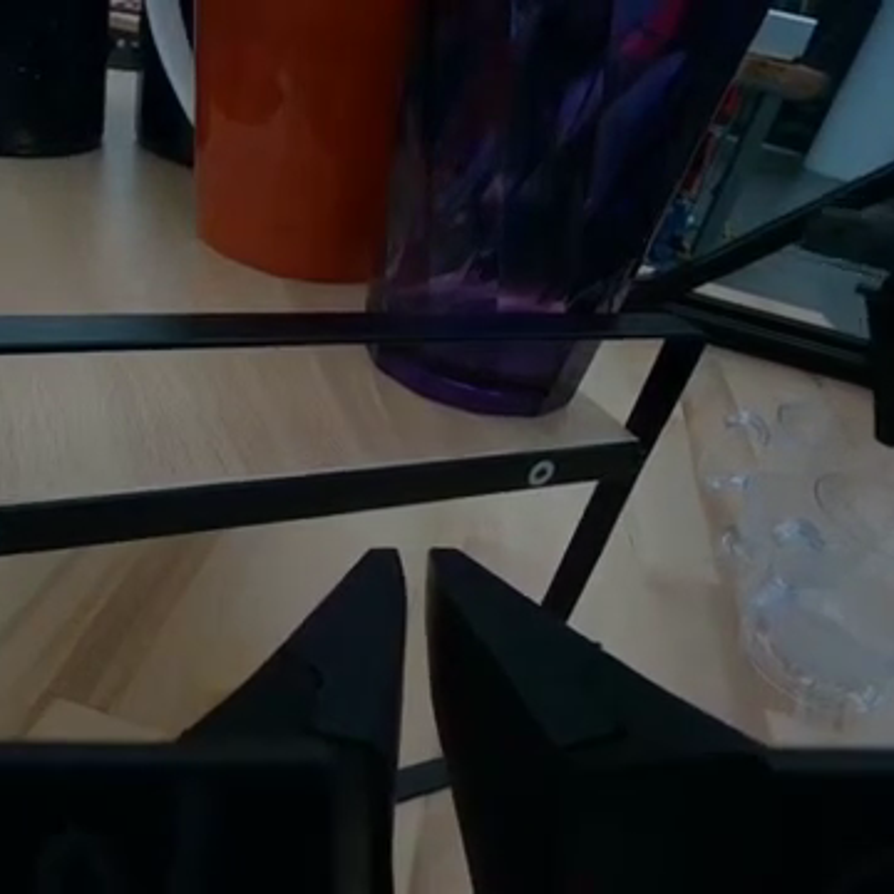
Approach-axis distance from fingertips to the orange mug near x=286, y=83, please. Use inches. Roughly 6.7in.
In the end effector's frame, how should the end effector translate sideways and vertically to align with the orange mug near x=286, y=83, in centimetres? 3.0cm left; 7.9cm up.
